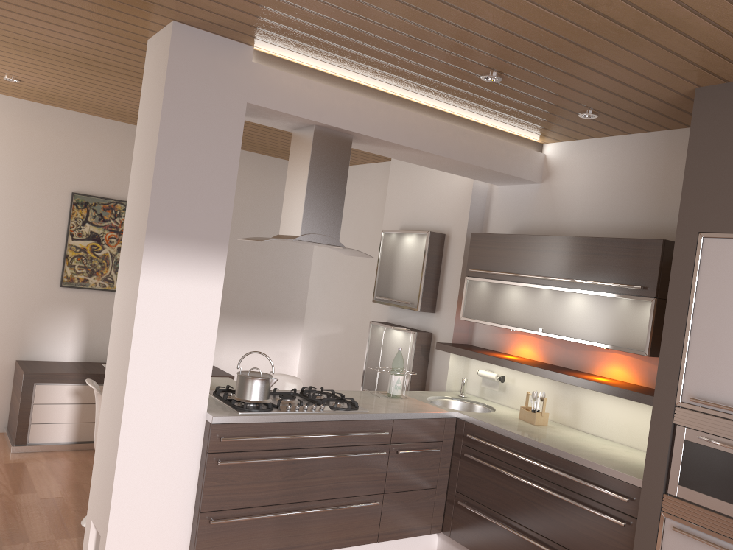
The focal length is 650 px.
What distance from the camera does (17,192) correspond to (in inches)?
206

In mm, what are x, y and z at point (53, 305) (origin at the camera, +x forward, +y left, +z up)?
(5456, 2622, -253)

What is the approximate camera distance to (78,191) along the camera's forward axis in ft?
18.0

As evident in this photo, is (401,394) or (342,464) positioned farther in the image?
(401,394)

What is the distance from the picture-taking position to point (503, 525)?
11.8 ft

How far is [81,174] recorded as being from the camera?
550cm

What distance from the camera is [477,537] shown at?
378cm

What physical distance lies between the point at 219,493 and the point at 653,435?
205 cm

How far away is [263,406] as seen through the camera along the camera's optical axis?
343 centimetres

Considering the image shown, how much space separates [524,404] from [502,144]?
5.58 ft

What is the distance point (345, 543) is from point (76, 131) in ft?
13.1

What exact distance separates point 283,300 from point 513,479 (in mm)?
3590

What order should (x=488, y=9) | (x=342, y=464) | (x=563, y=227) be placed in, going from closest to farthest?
1. (x=488, y=9)
2. (x=342, y=464)
3. (x=563, y=227)

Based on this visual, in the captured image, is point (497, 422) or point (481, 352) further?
point (481, 352)

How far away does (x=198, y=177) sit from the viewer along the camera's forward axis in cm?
307

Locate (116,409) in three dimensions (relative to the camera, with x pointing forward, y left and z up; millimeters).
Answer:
(3054, 1174, -632)

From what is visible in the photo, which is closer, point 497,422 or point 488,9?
point 488,9

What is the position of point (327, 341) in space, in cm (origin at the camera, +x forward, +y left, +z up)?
(640, 38, -65)

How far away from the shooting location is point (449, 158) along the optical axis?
12.9 feet

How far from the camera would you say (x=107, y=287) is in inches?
223

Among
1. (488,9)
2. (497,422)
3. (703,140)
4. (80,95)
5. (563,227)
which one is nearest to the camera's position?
(488,9)

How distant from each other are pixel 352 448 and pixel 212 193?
1572mm

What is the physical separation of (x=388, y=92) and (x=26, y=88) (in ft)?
9.47
